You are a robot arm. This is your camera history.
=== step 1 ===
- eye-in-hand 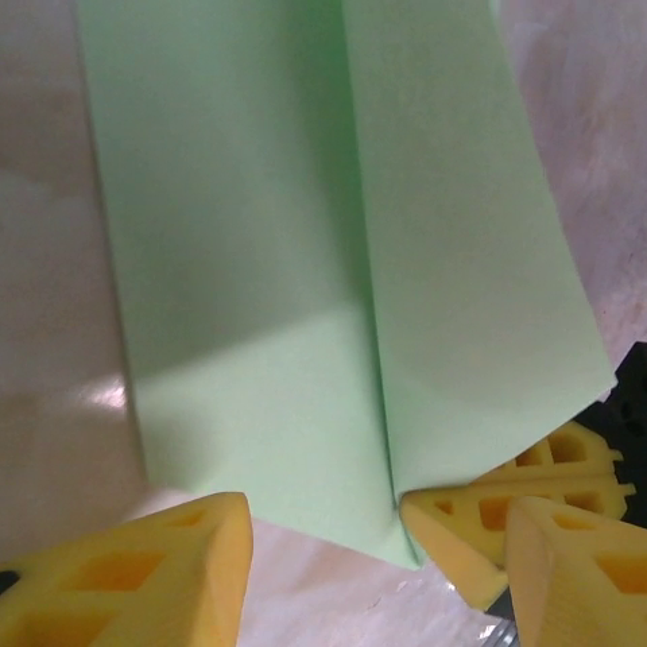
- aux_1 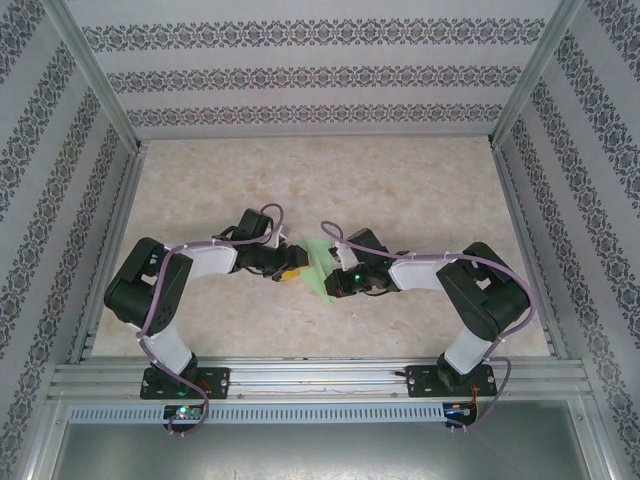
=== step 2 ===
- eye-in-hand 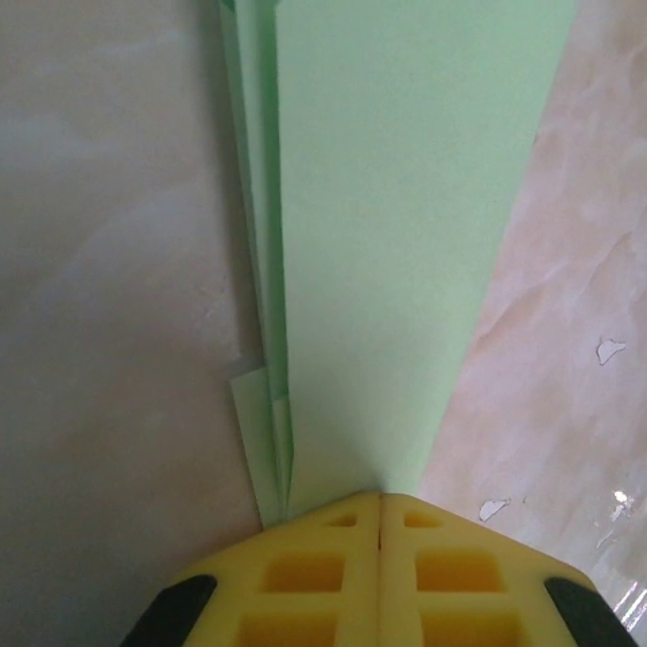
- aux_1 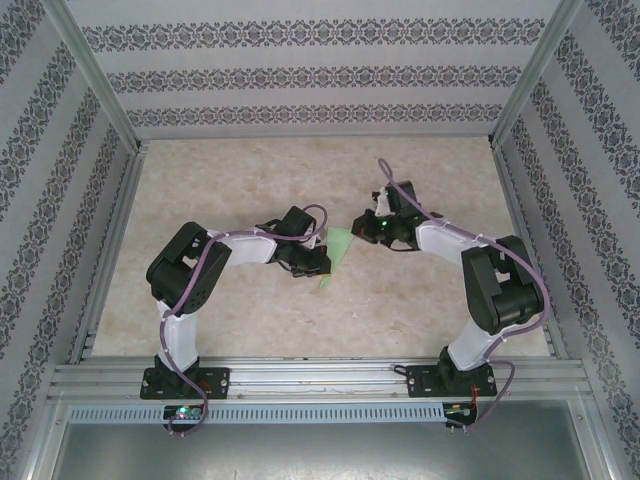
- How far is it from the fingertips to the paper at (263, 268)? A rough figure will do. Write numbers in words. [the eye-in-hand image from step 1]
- five centimetres
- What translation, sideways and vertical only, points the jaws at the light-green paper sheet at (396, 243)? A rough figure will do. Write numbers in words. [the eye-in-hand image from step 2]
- zero centimetres right, five centimetres up
